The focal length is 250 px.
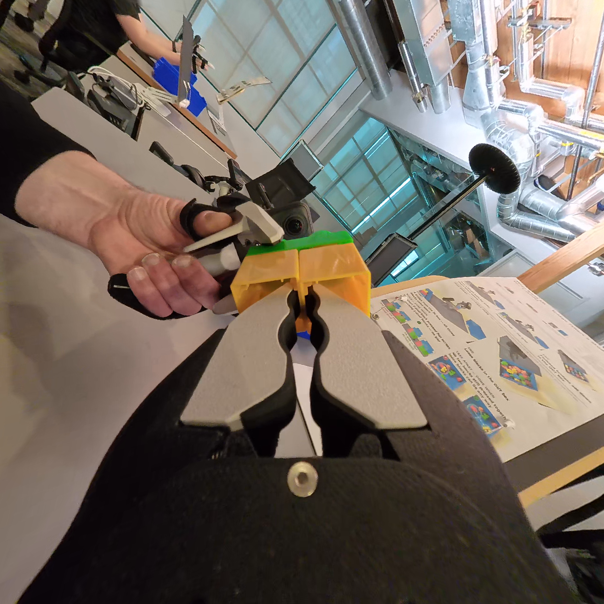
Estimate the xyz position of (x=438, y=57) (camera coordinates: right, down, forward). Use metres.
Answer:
(1.592, -2.845, 2.951)

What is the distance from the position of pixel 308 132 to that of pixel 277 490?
235.47 inches

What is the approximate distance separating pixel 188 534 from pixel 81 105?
0.79 m

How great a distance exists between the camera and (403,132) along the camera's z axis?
3.91 metres

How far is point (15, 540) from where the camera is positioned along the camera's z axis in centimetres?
14.2

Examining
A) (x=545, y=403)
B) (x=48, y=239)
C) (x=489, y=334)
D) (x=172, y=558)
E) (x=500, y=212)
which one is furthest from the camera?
(x=500, y=212)

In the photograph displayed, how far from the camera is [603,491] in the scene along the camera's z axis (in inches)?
82.65

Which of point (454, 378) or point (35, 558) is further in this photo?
point (454, 378)

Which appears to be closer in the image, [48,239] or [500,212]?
[48,239]

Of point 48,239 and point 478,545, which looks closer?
point 478,545

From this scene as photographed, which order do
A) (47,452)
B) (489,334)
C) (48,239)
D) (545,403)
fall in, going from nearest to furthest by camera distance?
(47,452) < (48,239) < (545,403) < (489,334)

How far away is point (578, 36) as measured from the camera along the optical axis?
7.367 ft

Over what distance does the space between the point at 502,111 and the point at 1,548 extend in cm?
410.1

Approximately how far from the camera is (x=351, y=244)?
14.6 cm

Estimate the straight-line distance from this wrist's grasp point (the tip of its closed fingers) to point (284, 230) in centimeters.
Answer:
15.9

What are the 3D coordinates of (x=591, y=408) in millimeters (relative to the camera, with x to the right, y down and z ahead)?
(396, 145, 347)

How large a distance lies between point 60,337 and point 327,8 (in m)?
5.77

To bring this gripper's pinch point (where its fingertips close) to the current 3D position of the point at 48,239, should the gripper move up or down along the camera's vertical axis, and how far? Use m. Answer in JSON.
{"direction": "up", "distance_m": 0.061}

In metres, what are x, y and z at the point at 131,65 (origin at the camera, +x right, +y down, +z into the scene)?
(-0.908, -1.257, 1.349)

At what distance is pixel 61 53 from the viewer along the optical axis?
1.51 metres

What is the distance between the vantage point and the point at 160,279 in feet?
0.64

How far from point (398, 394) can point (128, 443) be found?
69mm

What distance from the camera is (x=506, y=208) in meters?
3.16

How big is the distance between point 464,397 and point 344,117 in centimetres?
566.3

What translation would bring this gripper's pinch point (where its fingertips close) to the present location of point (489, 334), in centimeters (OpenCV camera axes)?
(30.9, 6.2, 27.4)

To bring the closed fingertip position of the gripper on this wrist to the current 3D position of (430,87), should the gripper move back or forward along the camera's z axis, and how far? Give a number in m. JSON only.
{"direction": "forward", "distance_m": 3.149}

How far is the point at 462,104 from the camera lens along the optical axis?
3055mm
